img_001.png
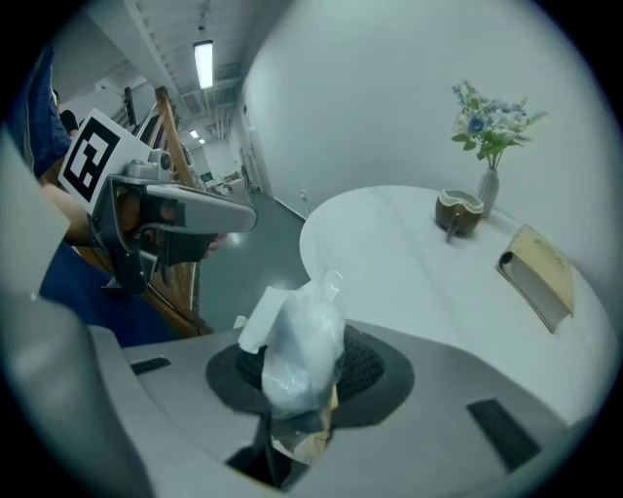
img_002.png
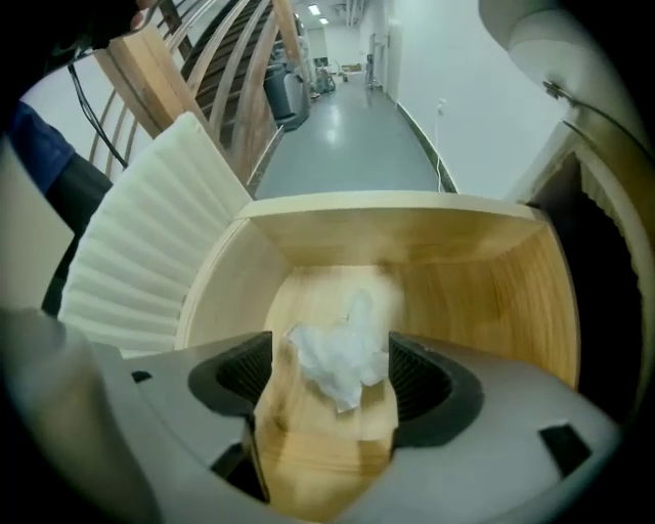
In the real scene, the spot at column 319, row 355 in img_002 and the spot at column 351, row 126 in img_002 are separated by 178.7 centimeters, point to point.
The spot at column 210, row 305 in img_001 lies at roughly 100.8 centimeters from the camera.
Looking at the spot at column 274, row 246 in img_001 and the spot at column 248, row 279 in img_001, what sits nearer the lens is the spot at column 248, row 279 in img_001.
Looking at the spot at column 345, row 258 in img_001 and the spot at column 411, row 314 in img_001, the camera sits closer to the spot at column 411, row 314 in img_001.
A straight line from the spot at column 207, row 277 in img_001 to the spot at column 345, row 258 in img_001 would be 150.8 centimeters long.
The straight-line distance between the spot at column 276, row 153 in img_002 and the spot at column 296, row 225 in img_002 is 144.9 centimeters.
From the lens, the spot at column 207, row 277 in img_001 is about 124.6 centimeters away.
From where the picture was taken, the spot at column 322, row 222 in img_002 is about 10.4 centimeters away.
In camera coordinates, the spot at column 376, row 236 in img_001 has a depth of 25.7 centimeters.
